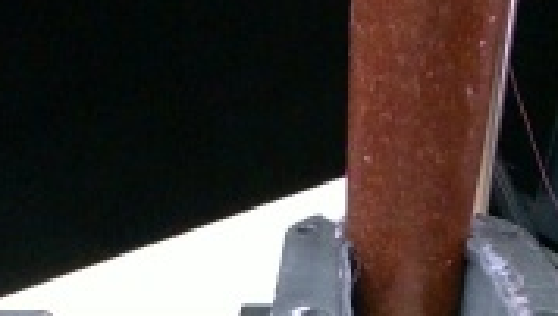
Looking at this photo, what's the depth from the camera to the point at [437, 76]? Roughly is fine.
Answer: Around 8 cm
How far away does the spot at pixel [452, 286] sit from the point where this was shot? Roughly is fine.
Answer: Around 9 cm
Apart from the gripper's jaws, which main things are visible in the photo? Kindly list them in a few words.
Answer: Reddish-brown cylindrical object, white surface, dark background
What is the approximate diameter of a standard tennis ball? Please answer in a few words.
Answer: About 6.7 centimetres
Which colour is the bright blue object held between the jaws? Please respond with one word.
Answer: Brown
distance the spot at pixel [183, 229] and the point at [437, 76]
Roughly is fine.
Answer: Around 125 cm
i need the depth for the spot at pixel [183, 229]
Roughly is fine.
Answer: Around 131 cm
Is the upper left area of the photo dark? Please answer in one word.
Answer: Yes
